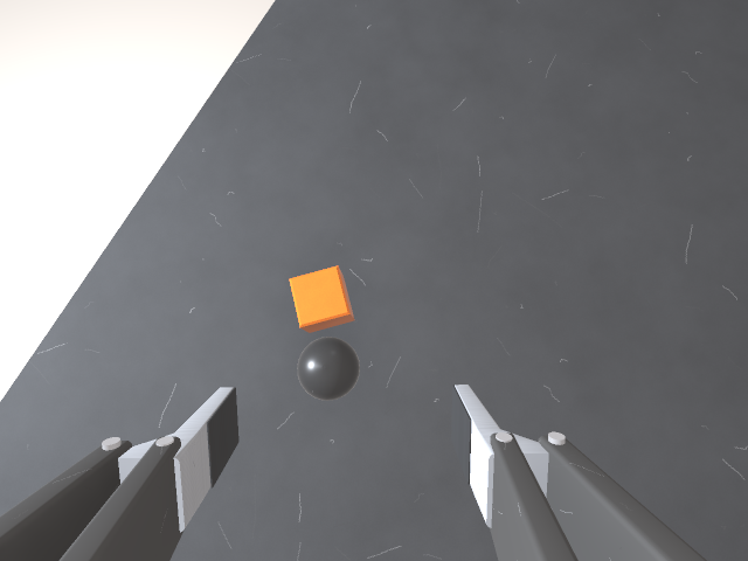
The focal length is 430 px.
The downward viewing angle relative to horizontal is 76°.
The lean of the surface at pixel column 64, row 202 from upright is 90°.
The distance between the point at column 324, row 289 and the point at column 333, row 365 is 5 cm.
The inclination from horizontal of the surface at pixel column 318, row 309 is 0°.
